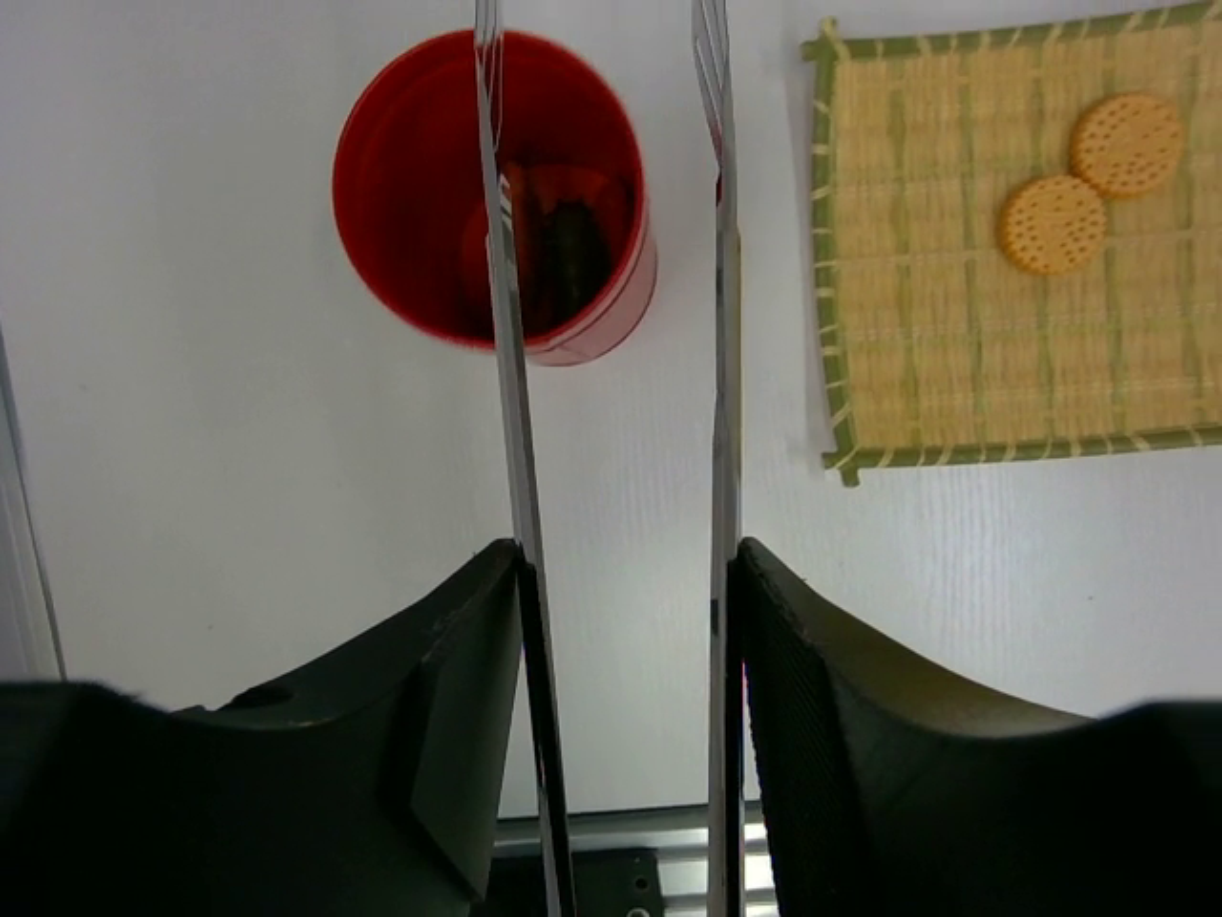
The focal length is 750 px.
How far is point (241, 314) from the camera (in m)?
0.410
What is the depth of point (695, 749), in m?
0.414
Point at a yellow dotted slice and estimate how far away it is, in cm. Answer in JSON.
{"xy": [1127, 148], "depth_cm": 35.2}
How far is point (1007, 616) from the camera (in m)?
0.393
